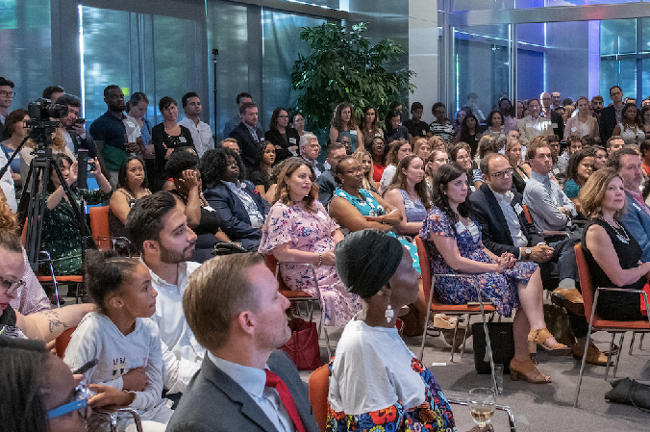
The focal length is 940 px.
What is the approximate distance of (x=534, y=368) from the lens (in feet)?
18.1

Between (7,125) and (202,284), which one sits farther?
(7,125)

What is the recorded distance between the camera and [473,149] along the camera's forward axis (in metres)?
12.8

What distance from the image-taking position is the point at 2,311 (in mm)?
3075

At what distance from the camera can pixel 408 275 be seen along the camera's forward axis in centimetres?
271

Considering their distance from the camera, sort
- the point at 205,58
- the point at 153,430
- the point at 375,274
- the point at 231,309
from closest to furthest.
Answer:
the point at 231,309 → the point at 375,274 → the point at 153,430 → the point at 205,58

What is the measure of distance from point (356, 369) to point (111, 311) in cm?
102

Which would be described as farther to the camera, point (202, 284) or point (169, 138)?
point (169, 138)

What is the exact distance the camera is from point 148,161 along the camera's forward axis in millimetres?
9740

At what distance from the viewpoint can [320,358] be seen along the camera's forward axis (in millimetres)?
5344

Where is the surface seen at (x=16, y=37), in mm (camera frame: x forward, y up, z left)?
(10182, 1859, 3139)

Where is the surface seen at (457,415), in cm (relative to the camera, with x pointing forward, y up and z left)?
(481, -101, -68)

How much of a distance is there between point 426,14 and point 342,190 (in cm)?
1014

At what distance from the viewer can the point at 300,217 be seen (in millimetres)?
5951

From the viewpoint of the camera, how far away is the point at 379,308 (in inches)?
105

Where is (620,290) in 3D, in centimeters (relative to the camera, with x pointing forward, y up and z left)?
(476, -39, -153)

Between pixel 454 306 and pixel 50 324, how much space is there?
2.34m

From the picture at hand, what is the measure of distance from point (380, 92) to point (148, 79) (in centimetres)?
350

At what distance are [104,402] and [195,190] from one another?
3839 mm

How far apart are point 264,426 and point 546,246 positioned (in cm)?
401

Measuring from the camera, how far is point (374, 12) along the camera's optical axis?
1562 cm

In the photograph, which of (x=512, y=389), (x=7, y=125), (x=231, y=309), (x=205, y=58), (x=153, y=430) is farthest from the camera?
(x=205, y=58)

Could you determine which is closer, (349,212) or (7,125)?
(349,212)
